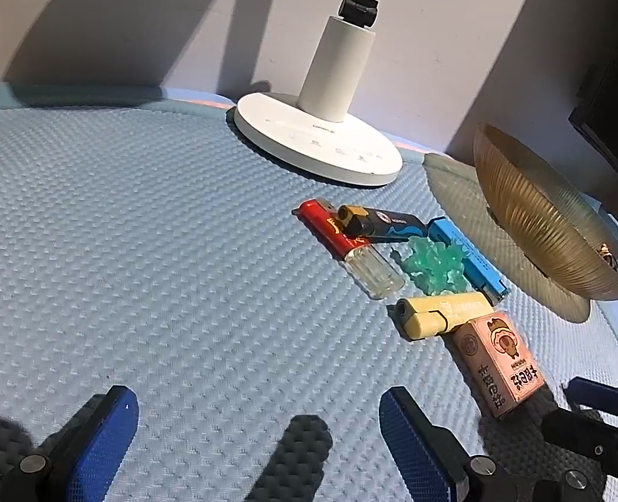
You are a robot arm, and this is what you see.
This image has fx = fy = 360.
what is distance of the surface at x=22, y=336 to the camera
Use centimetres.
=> 10.5
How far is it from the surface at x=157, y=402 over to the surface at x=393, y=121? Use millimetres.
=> 429
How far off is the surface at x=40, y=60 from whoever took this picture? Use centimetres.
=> 26.7
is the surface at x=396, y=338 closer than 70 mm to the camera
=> no
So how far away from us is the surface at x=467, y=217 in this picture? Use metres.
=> 0.331
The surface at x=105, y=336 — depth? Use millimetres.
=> 121
